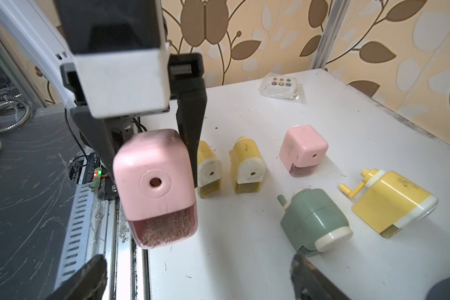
The gap from the gripper tips to the pink sharpener @ (303, 147) is around 32 cm.
Seen from the wrist camera, the yellow sharpener @ (396, 202) is offset from the fingertips by 28 cm to the right.
The along-axis distance from the fingertips to the yellow sharpener @ (396, 202) works out to 16 cm.
